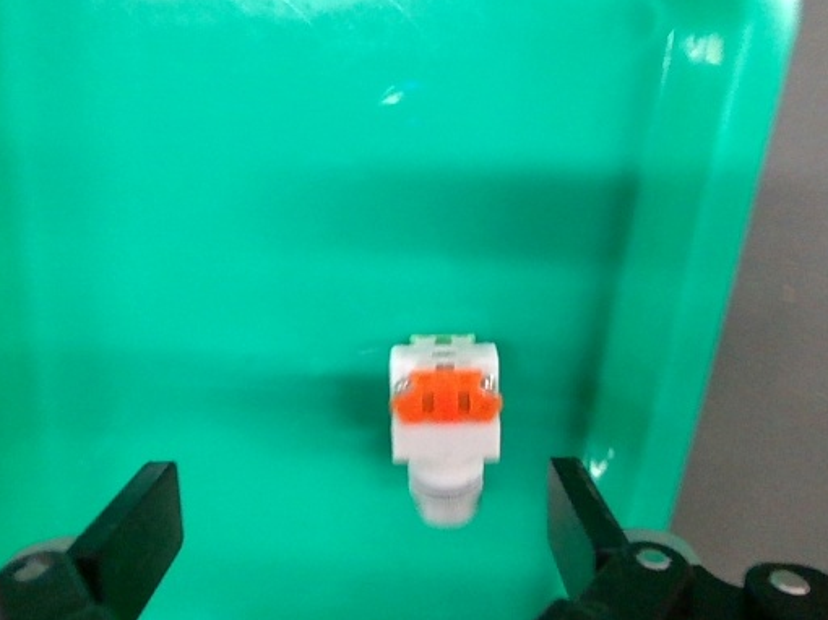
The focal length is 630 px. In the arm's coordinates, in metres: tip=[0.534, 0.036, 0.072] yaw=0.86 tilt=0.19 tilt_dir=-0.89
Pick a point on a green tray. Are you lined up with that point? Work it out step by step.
Green tray: pixel (232, 127)
Going straight down, the gripper lands at: (385, 374)
Gap right in the picture ≈ -0.048 m
Gap up in the picture ≈ 0.092 m
Picture right, in the arm's axes = (cos(yaw), sin(yaw)) = (cos(0.86), sin(0.86)) = (0.652, 0.758)
Picture up, in the arm's axes = (-sin(yaw), cos(yaw)) = (-0.758, 0.652)
Move = gap right * picture right + gap up * picture up = -0.048 * (0.652, 0.758) + 0.092 * (-0.758, 0.652) = (-0.101, 0.024) m
Target = tip + move = (0.534, 0.036) + (-0.101, 0.024) = (0.433, 0.060) m
Length of the move = sqrt((-0.101)^2 + 0.024^2) = 0.104 m
Lined up (within 0.02 m)? 0.104 >= 0.02, so no
